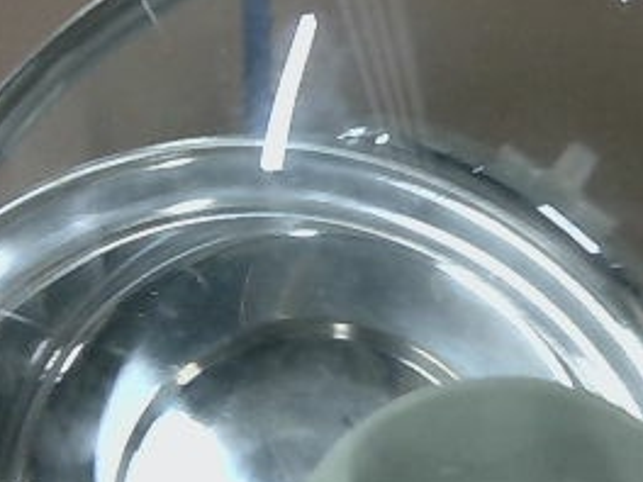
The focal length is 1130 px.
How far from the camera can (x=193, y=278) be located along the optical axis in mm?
251

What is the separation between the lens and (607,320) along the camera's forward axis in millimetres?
262

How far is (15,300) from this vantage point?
0.756 ft

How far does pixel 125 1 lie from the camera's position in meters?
0.210

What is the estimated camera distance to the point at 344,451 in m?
0.166

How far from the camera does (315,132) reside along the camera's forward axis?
24.4 centimetres

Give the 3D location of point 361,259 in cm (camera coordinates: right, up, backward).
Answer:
(0.9, -0.4, -25.7)

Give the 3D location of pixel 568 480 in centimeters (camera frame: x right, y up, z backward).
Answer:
(3.3, -3.2, -15.1)

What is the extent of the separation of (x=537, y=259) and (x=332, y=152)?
0.053 meters

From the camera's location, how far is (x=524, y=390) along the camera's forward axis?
16.4 cm

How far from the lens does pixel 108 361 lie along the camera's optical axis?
249 mm

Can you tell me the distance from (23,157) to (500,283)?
4.25 inches

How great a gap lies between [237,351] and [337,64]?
0.070m

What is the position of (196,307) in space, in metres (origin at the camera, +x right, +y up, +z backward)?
(-0.027, -0.015, -0.254)

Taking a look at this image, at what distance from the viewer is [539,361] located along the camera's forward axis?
274mm
